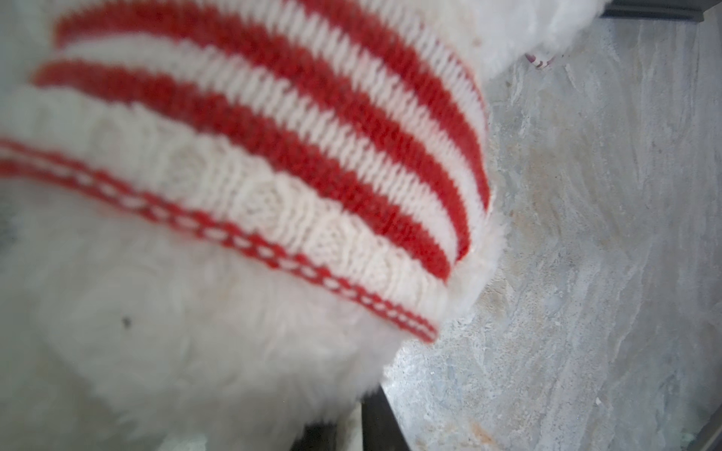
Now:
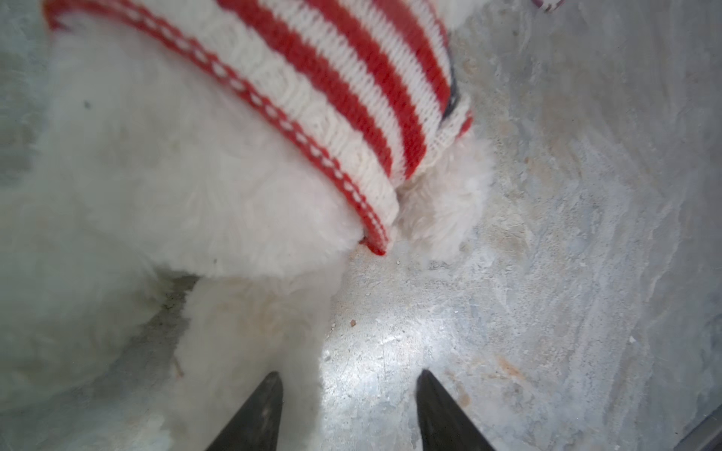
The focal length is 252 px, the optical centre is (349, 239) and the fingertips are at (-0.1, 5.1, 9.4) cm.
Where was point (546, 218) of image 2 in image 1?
[526, 274]
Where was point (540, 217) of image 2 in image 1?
[521, 272]
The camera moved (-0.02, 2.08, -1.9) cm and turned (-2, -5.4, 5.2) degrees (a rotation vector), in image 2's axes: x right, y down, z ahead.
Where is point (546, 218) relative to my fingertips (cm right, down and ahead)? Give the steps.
In image 1: (526, 274)
Lens distortion: small, but non-square pixels can throw off triangulation
Depth ≈ 19.8 cm
Right of the camera = (x − centre x) × depth ÷ focal length = (546 − 349) × 19.8 ÷ 252 = 15.5 cm
Down from the camera = (y − centre y) × depth ÷ focal length = (218 − 239) × 19.8 ÷ 252 = -1.7 cm
From the fingertips = (right, down, depth) − fingertips = (15.5, -1.7, 19.8) − (-0.1, 5.1, 9.4) = (15.6, -6.8, 10.4) cm
Would the fingertips close on that exact spot? no
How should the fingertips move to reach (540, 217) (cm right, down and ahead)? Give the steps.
In image 1: (521, 272)
Lens distortion: small, but non-square pixels can throw off triangulation
Depth ≈ 19.7 cm
Right of the camera = (x − centre x) × depth ÷ focal length = (540 − 349) × 19.7 ÷ 252 = 14.9 cm
Down from the camera = (y − centre y) × depth ÷ focal length = (217 − 239) × 19.7 ÷ 252 = -1.7 cm
From the fingertips = (right, down, depth) − fingertips = (14.9, -1.7, 19.7) − (-0.1, 5.1, 9.4) = (15.0, -6.8, 10.3) cm
Would the fingertips close on that exact spot? no
